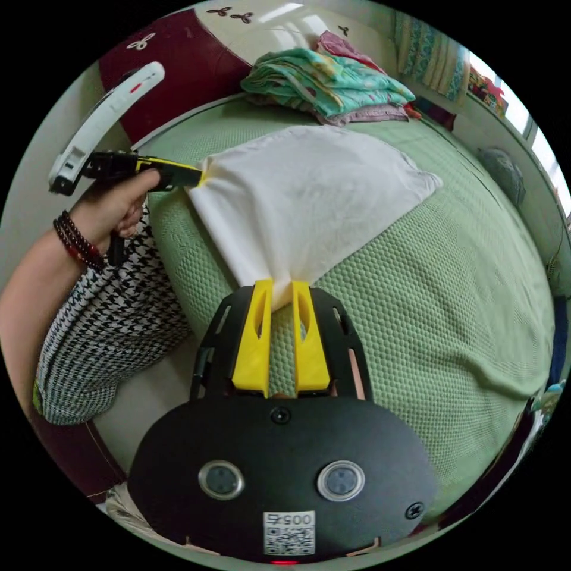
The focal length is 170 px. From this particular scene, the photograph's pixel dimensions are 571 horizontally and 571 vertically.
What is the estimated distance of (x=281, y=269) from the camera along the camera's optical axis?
0.163m

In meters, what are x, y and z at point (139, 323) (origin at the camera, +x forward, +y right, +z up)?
(0.321, -0.378, -0.090)

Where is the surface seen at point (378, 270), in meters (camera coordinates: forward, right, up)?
(0.148, 0.089, 0.018)

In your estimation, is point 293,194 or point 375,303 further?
point 293,194

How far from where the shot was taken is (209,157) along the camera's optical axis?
0.677 feet

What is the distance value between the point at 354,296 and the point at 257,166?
8.36 inches

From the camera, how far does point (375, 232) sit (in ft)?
0.515

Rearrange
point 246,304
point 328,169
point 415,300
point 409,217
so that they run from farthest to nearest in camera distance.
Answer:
point 328,169, point 409,217, point 415,300, point 246,304

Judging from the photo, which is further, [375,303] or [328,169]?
[328,169]

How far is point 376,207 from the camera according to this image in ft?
0.561

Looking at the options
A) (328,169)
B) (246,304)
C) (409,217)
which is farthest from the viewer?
(328,169)

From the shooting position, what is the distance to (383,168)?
19.7 centimetres

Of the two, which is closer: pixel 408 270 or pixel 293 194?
pixel 408 270

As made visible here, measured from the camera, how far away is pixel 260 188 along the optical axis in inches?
7.17

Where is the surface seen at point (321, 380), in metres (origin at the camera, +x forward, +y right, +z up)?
(0.061, 0.014, -0.037)

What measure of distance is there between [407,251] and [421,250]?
0.071ft

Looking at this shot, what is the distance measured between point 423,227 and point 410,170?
0.159 meters

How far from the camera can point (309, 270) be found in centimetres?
15.9

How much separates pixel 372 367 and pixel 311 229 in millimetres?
150

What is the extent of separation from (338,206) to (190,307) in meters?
0.212

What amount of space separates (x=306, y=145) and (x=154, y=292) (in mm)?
419

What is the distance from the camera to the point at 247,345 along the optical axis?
74 millimetres

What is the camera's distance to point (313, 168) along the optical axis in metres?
0.193
